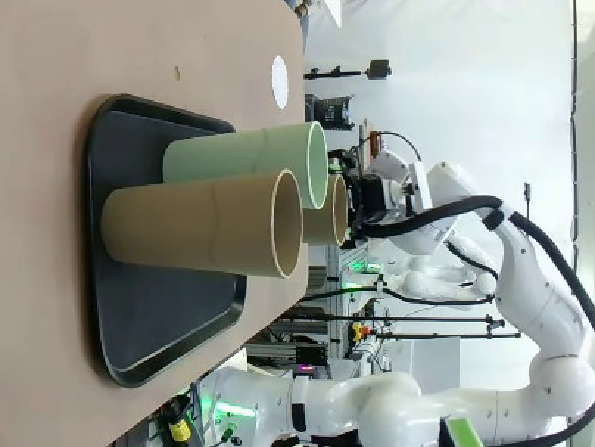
The longest measurement of the tan cup near (239,226) is around 16.8 cm.
A grasp on the tan cup near (239,226) requires a jaw opening of about 6.9 cm.
From the tan cup near (239,226) to the black tray near (153,312) it is 18.3 cm.
